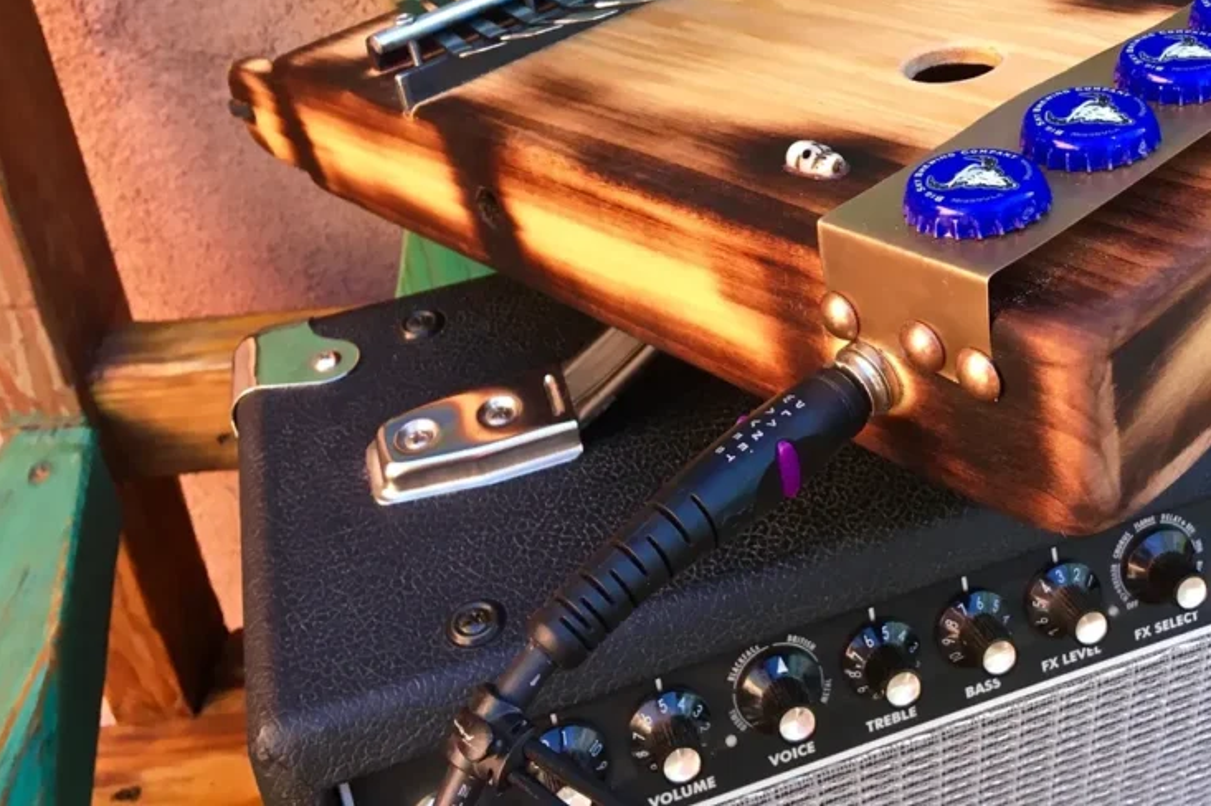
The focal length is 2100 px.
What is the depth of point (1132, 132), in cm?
50.6
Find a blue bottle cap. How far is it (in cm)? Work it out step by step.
Position in the image: (1089, 129)
Opposite edges: (1025, 131), (1157, 128)
Size in pixels = √((1157 - 1025)² + (131 - 128)²) = 132 px
Physical size ≈ 3.2 cm
Depth = focal length × physical size / size in pixels = 2100 × 3.2 / 132 = 50.9 cm
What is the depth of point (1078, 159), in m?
0.50
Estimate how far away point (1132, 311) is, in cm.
47.7
